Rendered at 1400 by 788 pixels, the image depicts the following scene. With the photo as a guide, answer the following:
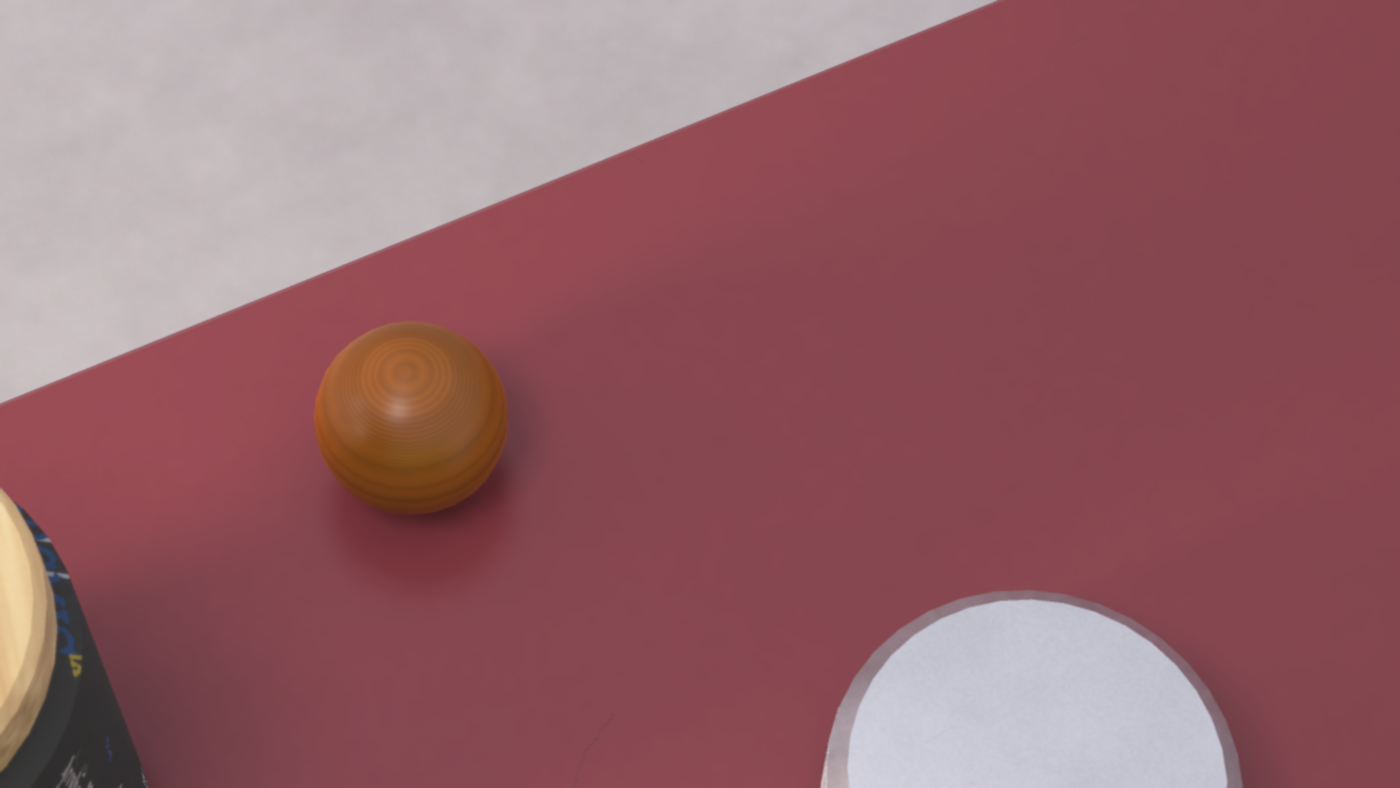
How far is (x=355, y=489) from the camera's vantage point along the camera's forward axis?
634 mm

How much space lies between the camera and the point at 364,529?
653 mm

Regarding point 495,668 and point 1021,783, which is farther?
point 495,668

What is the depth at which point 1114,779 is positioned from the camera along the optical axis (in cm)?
59.3

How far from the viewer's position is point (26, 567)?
20.24 inches

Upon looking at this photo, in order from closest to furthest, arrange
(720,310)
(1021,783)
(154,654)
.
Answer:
(1021,783), (154,654), (720,310)

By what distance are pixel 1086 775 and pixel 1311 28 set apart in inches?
8.89

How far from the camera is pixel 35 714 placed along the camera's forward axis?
514 millimetres

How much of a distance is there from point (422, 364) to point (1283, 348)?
0.667 feet

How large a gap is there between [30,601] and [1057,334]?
0.879 feet

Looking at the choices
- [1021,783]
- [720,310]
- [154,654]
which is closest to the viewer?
[1021,783]

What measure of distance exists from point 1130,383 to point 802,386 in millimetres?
76

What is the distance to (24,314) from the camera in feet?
4.863

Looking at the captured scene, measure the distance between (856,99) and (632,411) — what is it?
102 mm

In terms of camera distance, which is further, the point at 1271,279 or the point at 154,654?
the point at 1271,279

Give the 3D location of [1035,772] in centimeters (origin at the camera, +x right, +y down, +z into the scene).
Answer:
(6.8, 7.7, 59.3)

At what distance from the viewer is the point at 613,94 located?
1556 millimetres

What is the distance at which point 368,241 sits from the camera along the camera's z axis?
1.509 metres

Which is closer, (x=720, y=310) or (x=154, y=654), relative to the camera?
(x=154, y=654)

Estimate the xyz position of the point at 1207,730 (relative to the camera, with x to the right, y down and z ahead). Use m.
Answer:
(0.104, 0.069, 0.598)

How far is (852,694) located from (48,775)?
168 millimetres

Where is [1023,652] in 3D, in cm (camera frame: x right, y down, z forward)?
(6.7, 5.3, 60.5)

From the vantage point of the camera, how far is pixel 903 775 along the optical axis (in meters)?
0.592
